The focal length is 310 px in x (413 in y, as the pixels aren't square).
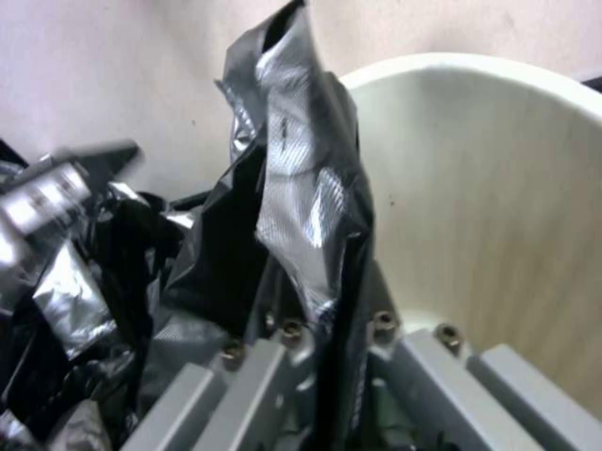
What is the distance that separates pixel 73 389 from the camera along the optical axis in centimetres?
45.0

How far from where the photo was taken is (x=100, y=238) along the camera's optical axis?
0.45 m

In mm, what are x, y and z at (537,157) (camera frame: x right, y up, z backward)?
(147, 32, -187)

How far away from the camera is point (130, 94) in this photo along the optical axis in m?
0.47

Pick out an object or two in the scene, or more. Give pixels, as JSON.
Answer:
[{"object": "bag", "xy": [301, 187]}]

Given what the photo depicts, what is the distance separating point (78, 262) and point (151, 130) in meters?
0.19

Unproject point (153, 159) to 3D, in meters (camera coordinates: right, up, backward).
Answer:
(-0.270, 0.092, -0.555)

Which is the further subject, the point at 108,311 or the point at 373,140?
the point at 108,311

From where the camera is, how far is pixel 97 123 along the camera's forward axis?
51.1 centimetres

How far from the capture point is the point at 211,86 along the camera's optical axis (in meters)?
0.45

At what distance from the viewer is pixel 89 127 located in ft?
1.70

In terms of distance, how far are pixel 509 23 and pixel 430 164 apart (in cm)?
24.8

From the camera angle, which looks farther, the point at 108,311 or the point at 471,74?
the point at 108,311

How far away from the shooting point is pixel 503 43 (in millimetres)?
383

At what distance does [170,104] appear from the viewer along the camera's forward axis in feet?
1.57

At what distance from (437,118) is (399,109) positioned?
26 mm

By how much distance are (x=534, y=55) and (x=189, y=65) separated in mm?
464

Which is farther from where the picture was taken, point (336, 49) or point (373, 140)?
point (336, 49)
